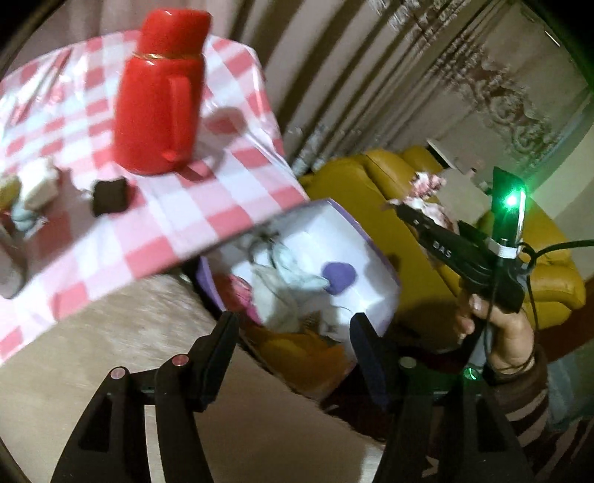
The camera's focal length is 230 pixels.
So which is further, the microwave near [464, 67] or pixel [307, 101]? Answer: I can't tell, because I don't see any microwave.
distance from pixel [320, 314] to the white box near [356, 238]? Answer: 19 centimetres.
